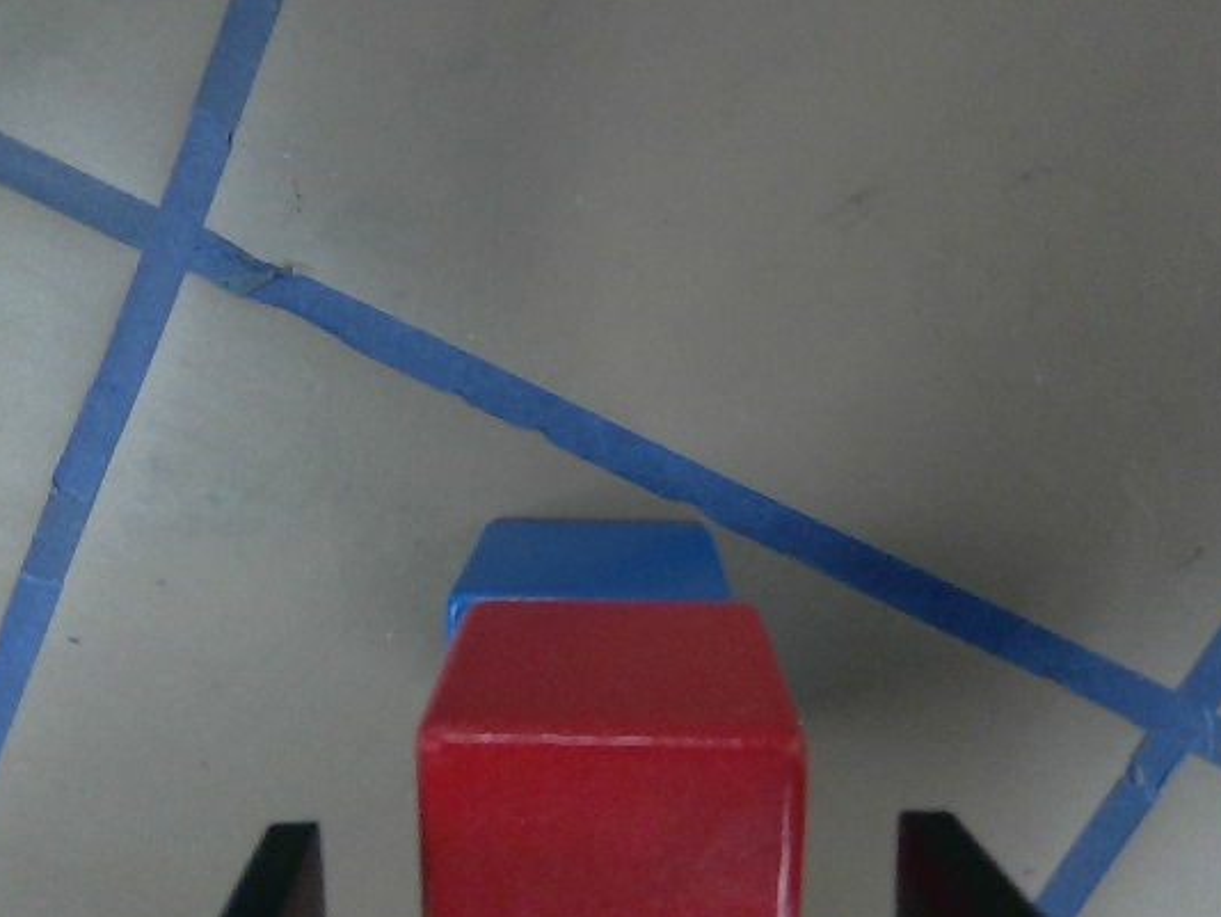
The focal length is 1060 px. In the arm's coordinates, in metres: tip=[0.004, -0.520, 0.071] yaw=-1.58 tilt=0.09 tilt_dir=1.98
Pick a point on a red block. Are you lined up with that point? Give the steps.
Red block: pixel (616, 755)
Spot straight below the gripper: (604, 851)
Gap right in the image ≈ 0.003 m
Gap up in the image ≈ 0.027 m
Image right, in the arm's axes = (cos(yaw), sin(yaw)) = (cos(-1.58), sin(-1.58)) = (-0.009, -1.000)
Image up, in the arm's axes = (-sin(yaw), cos(yaw)) = (1.000, -0.009)
Move = gap right × image right + gap up × image up = 0.003 × (-0.009, -1.000) + 0.027 × (1.000, -0.009) = (0.027, -0.003) m
Goal = tip + move = (0.004, -0.520) + (0.027, -0.003) = (0.031, -0.523) m
Length of the move = √(0.027² + (-0.003)²) = 0.027 m
Lined up (within 0.02 m)? 0.027 ≥ 0.02, so no
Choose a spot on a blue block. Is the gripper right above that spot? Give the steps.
Blue block: pixel (529, 559)
Spot straight below the gripper: (604, 851)
Gap right in the image ≈ -0.013 m
Gap up in the image ≈ 0.036 m
Image right, in the arm's axes = (cos(yaw), sin(yaw)) = (cos(-1.58), sin(-1.58)) = (-0.009, -1.000)
Image up, in the arm's axes = (-sin(yaw), cos(yaw)) = (1.000, -0.009)
Move = gap right × image right + gap up × image up = -0.013 × (-0.009, -1.000) + 0.036 × (1.000, -0.009) = (0.036, 0.013) m
Goal = tip + move = (0.004, -0.520) + (0.036, 0.013) = (0.040, -0.507) m
Length of the move = √(0.036² + 0.013²) = 0.038 m
Lined up (within 0.02 m)? 0.038 ≥ 0.02, so no
